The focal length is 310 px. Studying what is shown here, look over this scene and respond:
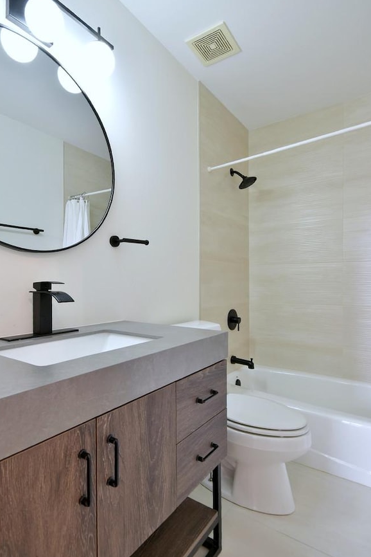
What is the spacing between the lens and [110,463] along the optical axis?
2.35 feet

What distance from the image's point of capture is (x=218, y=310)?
2.27 m

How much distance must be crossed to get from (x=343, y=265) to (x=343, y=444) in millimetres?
1216

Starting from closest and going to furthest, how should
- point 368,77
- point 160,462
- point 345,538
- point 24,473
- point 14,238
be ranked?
point 24,473
point 160,462
point 14,238
point 345,538
point 368,77

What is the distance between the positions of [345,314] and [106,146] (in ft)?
6.63

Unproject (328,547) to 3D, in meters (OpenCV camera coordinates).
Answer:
(0.58, 1.09, 1.30)

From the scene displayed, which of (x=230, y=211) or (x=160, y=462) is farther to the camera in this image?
(x=230, y=211)

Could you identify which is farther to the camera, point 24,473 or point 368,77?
point 368,77

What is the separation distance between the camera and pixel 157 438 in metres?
0.85

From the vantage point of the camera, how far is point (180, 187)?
1.89m

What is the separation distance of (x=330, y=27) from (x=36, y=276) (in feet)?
6.45

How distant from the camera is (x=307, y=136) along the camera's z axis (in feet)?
8.29

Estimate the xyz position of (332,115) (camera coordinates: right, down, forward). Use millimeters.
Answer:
(1141, -1269, 2411)

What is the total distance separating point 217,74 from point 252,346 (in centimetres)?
210

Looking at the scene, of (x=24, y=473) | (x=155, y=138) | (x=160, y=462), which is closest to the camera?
(x=24, y=473)

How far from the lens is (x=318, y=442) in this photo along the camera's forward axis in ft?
6.05

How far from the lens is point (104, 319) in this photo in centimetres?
139

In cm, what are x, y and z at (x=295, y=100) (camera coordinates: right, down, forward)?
(83, -134, 232)

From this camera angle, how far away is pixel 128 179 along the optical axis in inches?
59.8

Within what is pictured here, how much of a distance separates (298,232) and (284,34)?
1343 millimetres

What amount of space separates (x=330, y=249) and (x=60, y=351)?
82.9 inches

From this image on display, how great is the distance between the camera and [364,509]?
1.52m

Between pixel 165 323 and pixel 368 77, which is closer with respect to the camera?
pixel 165 323
